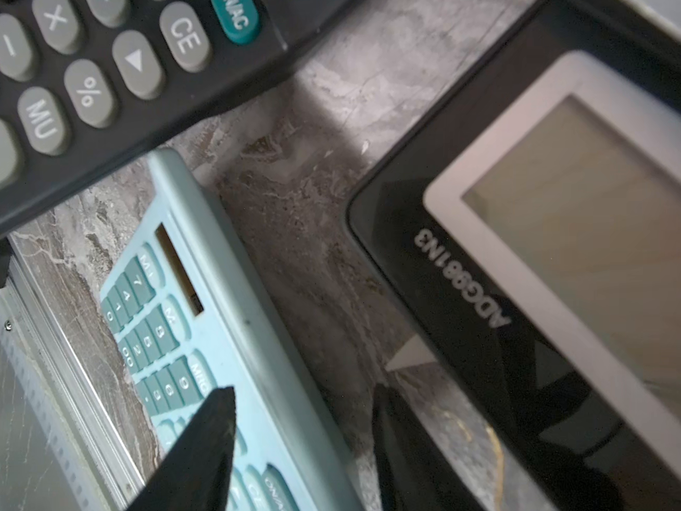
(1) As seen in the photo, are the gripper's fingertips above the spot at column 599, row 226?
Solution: no
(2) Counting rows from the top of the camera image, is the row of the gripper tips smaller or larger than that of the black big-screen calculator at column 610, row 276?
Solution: larger
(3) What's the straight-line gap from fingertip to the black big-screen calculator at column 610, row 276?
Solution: around 0.07 metres
